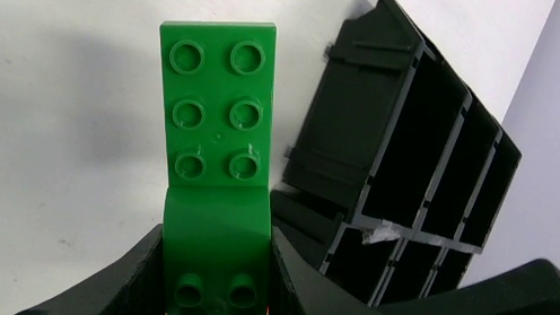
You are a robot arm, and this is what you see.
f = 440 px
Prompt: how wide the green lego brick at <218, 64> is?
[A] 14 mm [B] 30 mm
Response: [B] 30 mm

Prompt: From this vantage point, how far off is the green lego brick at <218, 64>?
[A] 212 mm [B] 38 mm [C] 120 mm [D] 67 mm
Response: [C] 120 mm

